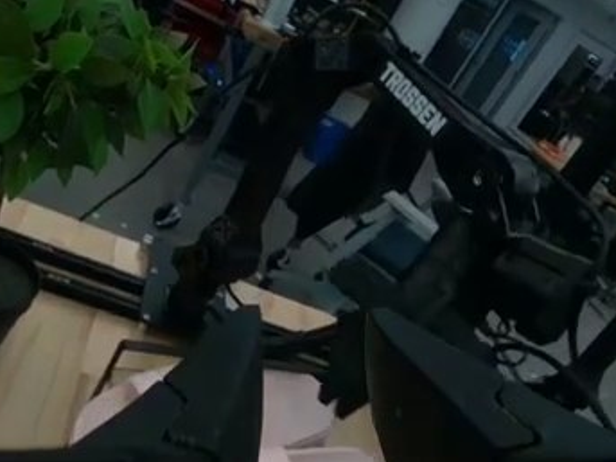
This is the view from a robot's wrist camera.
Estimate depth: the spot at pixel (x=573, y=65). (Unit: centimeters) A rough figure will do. 562
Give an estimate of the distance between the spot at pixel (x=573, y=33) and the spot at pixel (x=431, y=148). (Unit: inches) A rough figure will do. 228
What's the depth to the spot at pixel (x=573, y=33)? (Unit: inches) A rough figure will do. 218
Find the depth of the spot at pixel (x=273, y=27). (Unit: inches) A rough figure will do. 97
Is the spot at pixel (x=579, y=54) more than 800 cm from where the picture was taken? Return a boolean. False
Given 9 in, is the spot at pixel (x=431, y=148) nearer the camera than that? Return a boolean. False
